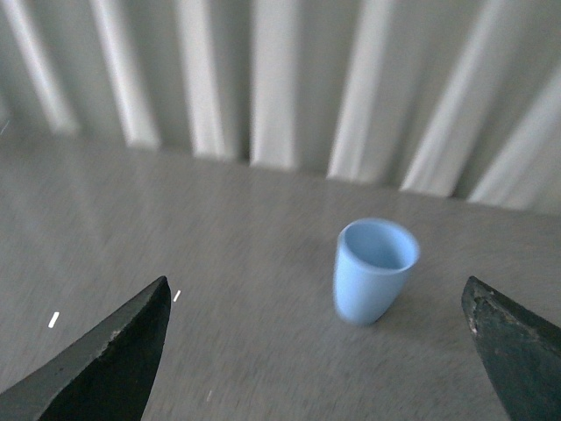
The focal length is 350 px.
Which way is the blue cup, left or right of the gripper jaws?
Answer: Right.
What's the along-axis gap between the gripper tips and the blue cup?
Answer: ~24.9 centimeters.
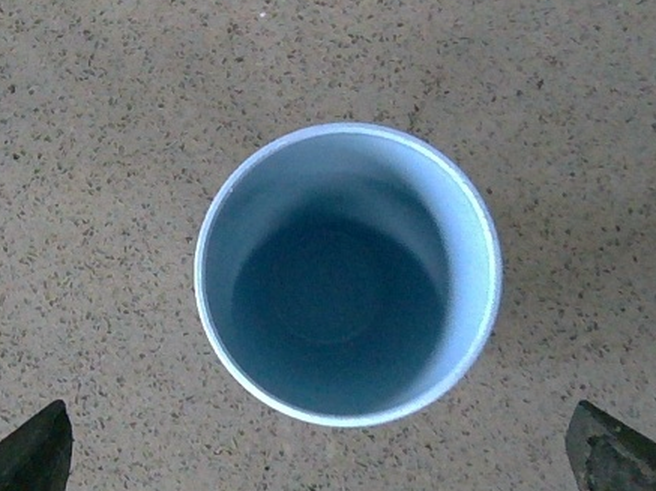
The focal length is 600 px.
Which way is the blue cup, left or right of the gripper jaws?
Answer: Right.
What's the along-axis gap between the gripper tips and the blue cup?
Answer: ~14.9 centimeters.
